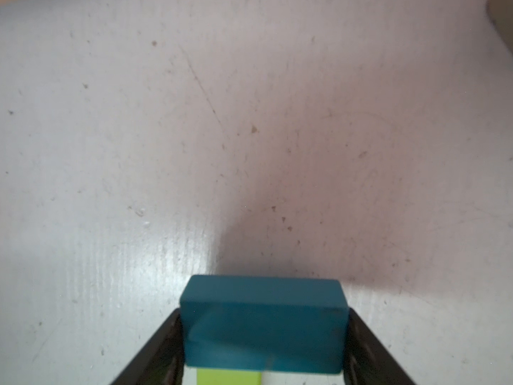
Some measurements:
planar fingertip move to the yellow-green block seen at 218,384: left: 2.4cm / down: 3.8cm
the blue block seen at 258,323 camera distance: 8.4cm
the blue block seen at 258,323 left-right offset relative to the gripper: left: 0.4cm
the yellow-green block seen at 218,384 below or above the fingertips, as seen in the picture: below
